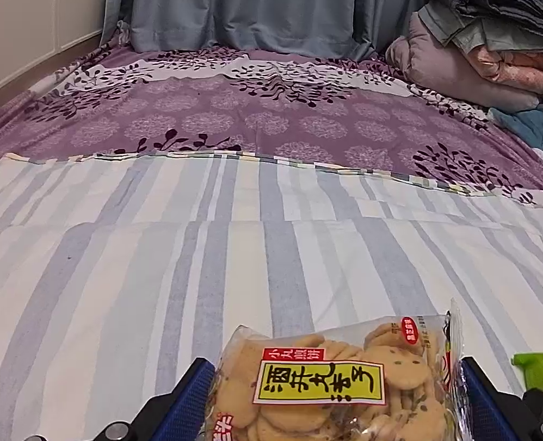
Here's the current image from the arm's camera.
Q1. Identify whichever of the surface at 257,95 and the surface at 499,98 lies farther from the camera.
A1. surface at 499,98

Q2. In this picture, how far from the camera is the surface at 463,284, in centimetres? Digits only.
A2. 24.3

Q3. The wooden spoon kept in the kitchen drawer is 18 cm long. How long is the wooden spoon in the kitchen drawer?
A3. The wooden spoon is 18 cm long.

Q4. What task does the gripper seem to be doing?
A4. Handling a packaged snack

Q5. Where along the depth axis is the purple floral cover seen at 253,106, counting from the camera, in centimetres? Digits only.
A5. 69.3

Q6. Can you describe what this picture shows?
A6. A gripper is at a clear bag of round cookies over a bed with striped and purple patterned covers, with folded bedding piled at the far right.

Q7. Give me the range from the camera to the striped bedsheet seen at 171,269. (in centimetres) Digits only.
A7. 24.4

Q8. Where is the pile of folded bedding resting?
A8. The pile of folded bedding is on the bed, at the far right.

